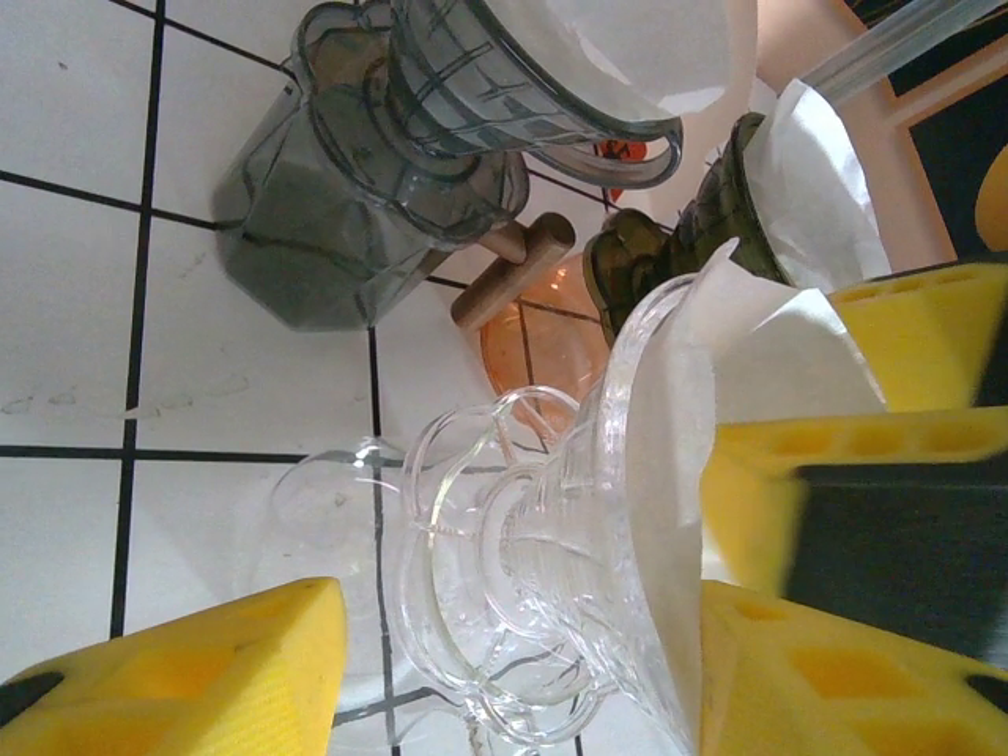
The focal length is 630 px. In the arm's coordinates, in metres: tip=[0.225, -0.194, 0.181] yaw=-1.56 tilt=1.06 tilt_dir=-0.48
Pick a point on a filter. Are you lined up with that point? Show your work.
Filter: at (709, 394)
Where the gripper would land if it went straight down: (188, 635)
Error right in the image ≈ 0.014 m
Error up in the image ≈ 0.029 m
Image right, in the arm's axes = (cos(yaw), sin(yaw)) = (cos(-1.56), sin(-1.56)) = (0.011, -1.000)
Image up, in the arm's axes = (-sin(yaw), cos(yaw)) = (1.000, 0.011)
Move = error right × image right + error up × image up = 0.014 × (0.011, -1.000) + 0.029 × (1.000, 0.011) = (0.029, -0.014) m
Goal = tip + move = (0.225, -0.194) + (0.029, -0.014) = (0.254, -0.208) m
Distance to move = √(0.029² + (-0.014)²) = 0.032 m
Lined up (within 0.02 m)? 0.032 ≥ 0.02, so no
